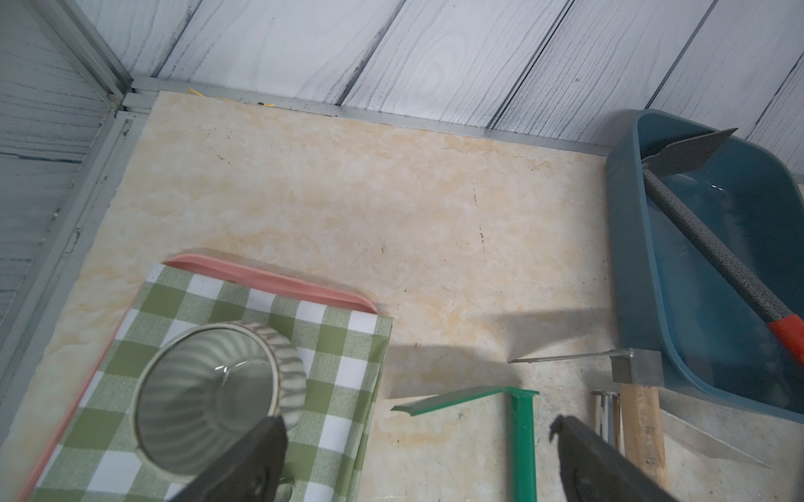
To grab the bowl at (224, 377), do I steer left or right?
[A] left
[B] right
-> [A] left
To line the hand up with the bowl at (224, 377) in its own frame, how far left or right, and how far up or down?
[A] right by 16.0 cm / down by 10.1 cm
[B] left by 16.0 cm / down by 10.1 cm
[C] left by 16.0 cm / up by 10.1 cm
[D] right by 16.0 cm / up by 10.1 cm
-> [B] left by 16.0 cm / down by 10.1 cm
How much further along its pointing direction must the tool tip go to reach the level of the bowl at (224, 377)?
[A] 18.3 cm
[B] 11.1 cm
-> [B] 11.1 cm
